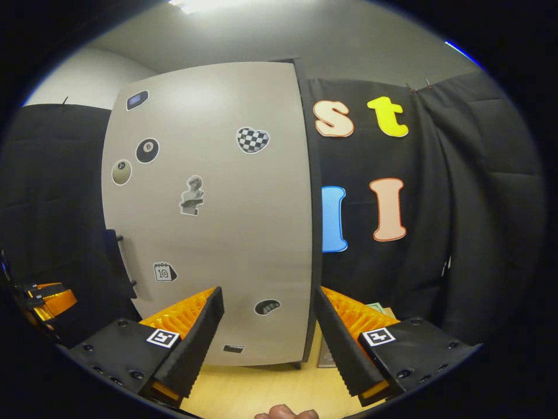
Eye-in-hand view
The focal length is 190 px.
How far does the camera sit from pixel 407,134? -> about 0.738 metres
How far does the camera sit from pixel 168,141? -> about 0.277 metres
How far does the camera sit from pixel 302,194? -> about 0.294 metres
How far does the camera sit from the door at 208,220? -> about 0.297 metres
